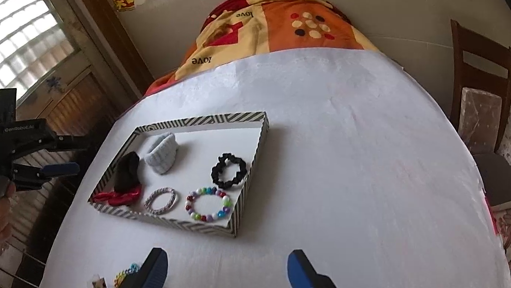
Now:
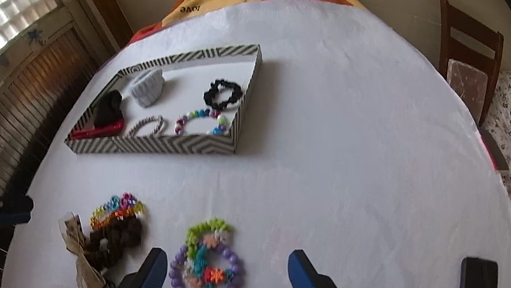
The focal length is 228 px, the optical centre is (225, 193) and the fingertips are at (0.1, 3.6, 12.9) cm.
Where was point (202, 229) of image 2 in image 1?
out of view
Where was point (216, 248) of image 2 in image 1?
out of view
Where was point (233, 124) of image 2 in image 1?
[235, 209]
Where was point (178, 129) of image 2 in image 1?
[188, 206]
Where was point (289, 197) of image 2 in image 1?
[278, 283]
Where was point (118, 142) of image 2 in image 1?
[135, 215]
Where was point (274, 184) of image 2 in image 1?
[267, 270]
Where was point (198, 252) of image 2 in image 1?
out of view
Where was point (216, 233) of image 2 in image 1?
out of view
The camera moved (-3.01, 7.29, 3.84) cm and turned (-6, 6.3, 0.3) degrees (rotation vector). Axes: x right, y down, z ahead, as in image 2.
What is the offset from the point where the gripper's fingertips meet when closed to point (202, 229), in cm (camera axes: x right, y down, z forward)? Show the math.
Same point in image 1: out of view, so can't triangulate
Depth ≈ 21.7 cm
Right of the camera = (x − centre x) × depth ÷ focal length = (202 − 225) × 21.7 ÷ 228 = -2.2 cm
Down from the camera = (y − centre y) × depth ÷ focal length = (229 − 193) × 21.7 ÷ 228 = 3.4 cm
From the fingertips = (right, down, depth) − fingertips = (-2.2, 3.4, 21.7) − (0.1, 3.6, 12.9) = (-2.3, -0.2, 8.8) cm
Between the fingers? no
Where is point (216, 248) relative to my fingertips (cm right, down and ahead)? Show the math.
Same point in image 1: out of view, so can't triangulate
Depth ≈ 20.6 cm
Right of the camera = (x − centre x) × depth ÷ focal length = (216 − 225) × 20.6 ÷ 228 = -0.8 cm
Down from the camera = (y − centre y) × depth ÷ focal length = (248 − 193) × 20.6 ÷ 228 = 5.0 cm
From the fingertips = (right, down, depth) − fingertips = (-0.8, 5.0, 20.6) − (0.1, 3.6, 12.9) = (-0.9, 1.4, 7.7) cm
Between the fingers? no
